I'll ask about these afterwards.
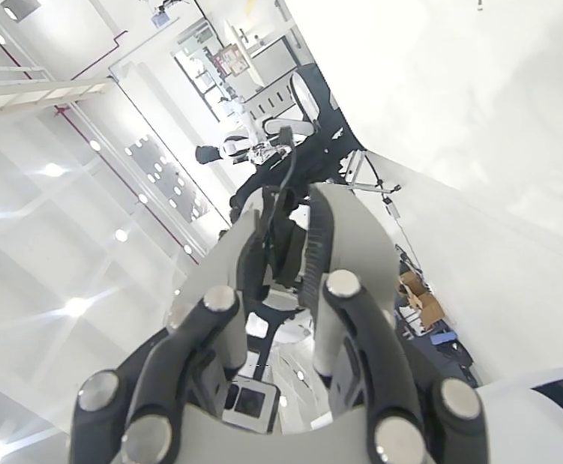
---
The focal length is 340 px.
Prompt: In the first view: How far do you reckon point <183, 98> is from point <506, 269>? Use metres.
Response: 6.23 metres

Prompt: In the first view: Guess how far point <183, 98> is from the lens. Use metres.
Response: 6.46 metres

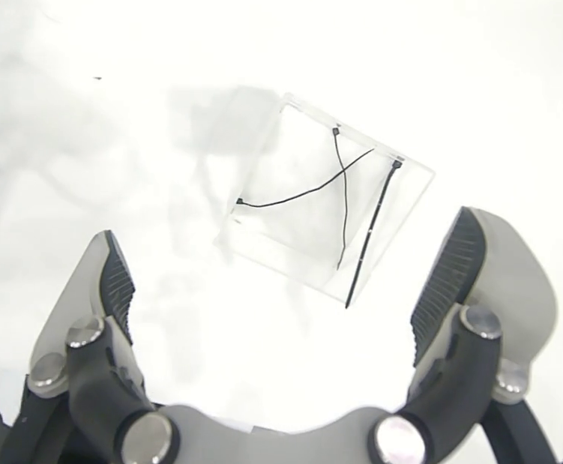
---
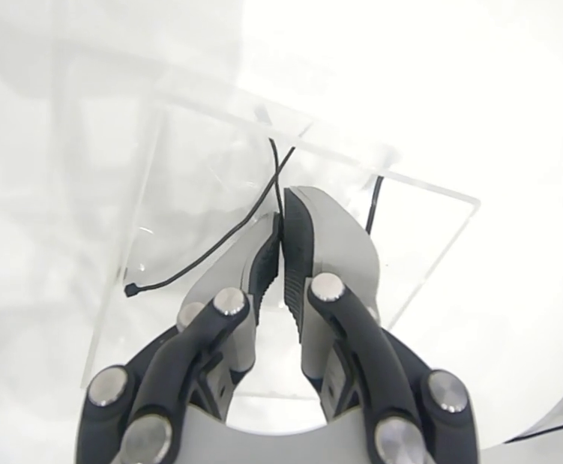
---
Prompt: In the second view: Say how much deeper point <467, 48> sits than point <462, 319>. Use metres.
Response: 0.12 metres

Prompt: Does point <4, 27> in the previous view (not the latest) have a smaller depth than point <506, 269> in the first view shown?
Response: yes

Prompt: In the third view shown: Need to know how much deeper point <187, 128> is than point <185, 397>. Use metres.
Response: 0.04 metres

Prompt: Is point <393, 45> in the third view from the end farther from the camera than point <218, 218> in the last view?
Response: yes

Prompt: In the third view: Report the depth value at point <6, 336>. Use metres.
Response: 0.14 metres

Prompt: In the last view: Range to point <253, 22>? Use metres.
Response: 0.09 metres

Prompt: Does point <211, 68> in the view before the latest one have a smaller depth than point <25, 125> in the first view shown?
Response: yes

